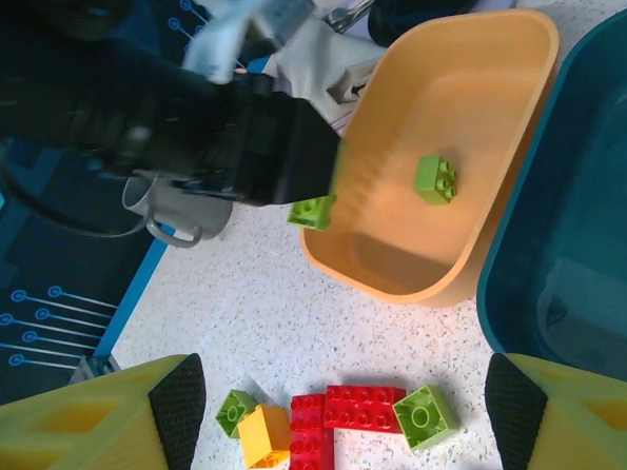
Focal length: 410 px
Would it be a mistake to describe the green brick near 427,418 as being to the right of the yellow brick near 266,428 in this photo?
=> No
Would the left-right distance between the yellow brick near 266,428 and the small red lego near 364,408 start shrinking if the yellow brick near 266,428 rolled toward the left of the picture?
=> No
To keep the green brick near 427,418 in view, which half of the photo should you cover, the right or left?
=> Left
